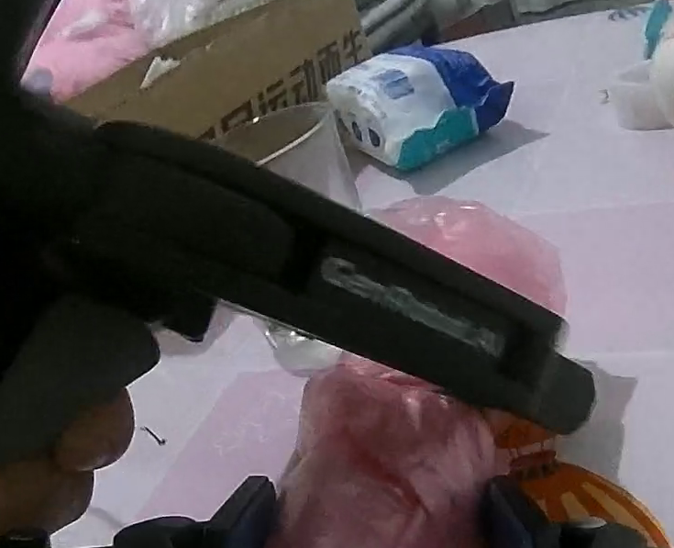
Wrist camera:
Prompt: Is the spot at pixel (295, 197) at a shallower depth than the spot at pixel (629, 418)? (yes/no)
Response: yes

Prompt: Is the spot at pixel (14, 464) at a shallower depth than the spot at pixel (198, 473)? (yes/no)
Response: yes

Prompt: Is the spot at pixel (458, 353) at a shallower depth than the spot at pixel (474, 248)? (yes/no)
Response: yes

